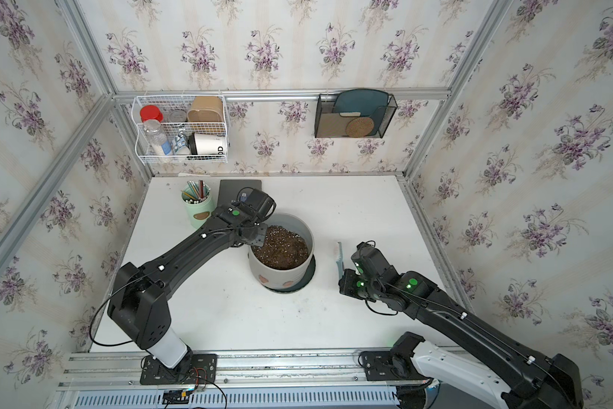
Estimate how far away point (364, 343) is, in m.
0.801
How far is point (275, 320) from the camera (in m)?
0.838
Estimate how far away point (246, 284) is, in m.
0.918
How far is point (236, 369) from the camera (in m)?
0.758
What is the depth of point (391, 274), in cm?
60.0
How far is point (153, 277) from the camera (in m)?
0.448
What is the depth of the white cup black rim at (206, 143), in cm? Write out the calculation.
True span: about 12.5 cm
Edges: (187, 143), (224, 143)
Span in pixels = 224 - 187 = 37 px
Focal length: about 270 px
Distance from the camera = focal length * true span / span in pixels = 270 * 12.5 / 37 = 91.2 cm
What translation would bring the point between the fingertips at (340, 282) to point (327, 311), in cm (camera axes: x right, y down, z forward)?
-2.8, 10.7, 5.1
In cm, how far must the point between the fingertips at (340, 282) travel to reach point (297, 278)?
12.7
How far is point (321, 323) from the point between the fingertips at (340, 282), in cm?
15.1
